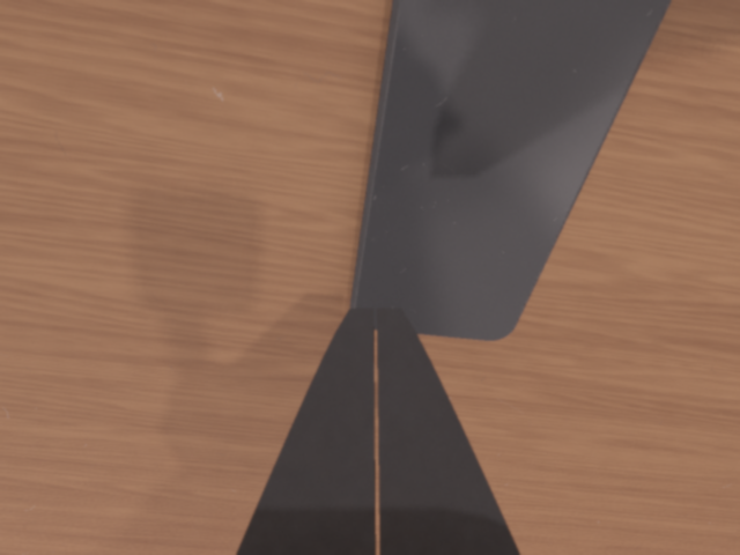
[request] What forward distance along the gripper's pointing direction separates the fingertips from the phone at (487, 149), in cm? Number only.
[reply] 4.5
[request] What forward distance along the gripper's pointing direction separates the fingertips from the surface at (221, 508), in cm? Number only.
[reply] 4.6
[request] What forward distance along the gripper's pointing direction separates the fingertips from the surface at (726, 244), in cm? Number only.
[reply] 5.2
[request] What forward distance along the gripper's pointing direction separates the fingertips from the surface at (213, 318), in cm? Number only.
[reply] 5.1
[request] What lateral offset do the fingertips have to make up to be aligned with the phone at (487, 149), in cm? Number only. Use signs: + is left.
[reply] -3.5
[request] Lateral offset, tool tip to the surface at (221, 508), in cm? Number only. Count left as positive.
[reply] +10.7
